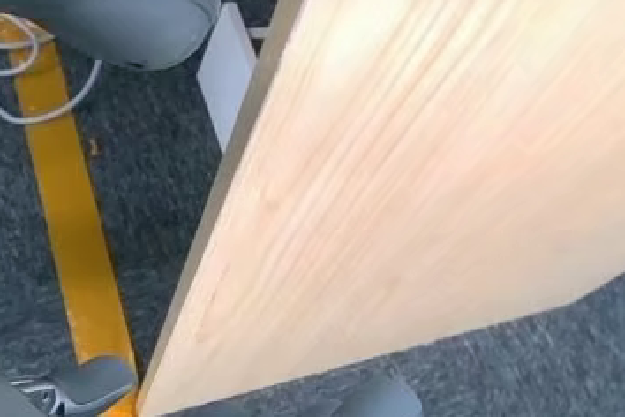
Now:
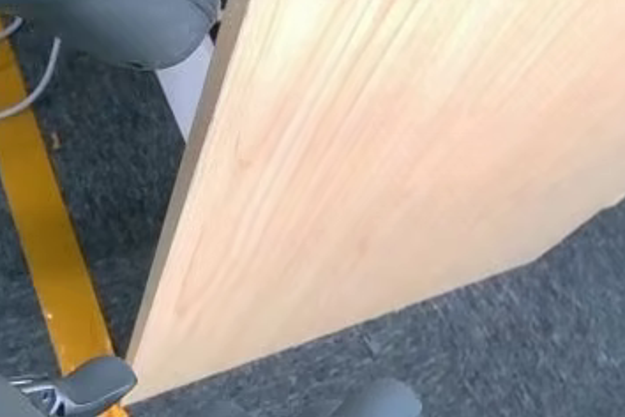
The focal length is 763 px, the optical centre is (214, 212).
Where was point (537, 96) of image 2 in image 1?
[585, 151]
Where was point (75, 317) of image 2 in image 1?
[99, 326]
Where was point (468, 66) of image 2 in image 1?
[512, 121]
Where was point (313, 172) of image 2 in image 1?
[343, 215]
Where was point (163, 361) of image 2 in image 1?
[182, 381]
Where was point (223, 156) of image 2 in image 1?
[250, 199]
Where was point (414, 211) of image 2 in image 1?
[448, 254]
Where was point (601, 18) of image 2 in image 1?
out of view
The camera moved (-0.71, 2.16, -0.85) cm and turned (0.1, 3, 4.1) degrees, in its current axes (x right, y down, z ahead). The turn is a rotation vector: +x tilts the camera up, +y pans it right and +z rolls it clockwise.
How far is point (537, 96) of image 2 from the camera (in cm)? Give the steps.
Match in image 1: (585, 151)
Lens distortion: small
Without the rotation = (585, 151) rotated by (-0.1, -3, -4.1) degrees = (532, 129)
Parallax in y = 129 − 96 = 33 px
Pixels from centre = 129 − 212 = -83 px
Depth = (focal length × move down − pixels from centre × move ahead) ÷ parallax = (763 × 2.16 − (-83) × (-0.85)) ÷ 33 = (1648.08 − 70.55) ÷ 33 = 1577.53 ÷ 33 = 47.8 cm
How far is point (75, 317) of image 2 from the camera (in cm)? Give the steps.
Match in image 1: (99, 326)
Lens distortion: small
Without the rotation = (99, 326) rotated by (-0.1, -3, -4.1) degrees = (66, 338)
Parallax in y = 338 − 317 = 21 px
Pixels from centre = 338 − 212 = 126 px
Depth = (focal length × move down − pixels from centre × move ahead) ÷ parallax = (763 × 2.16 − 126 × (-0.85)) ÷ 21 = (1648.08 − (-107.1)) ÷ 21 = 1755.18 ÷ 21 = 83.6 cm
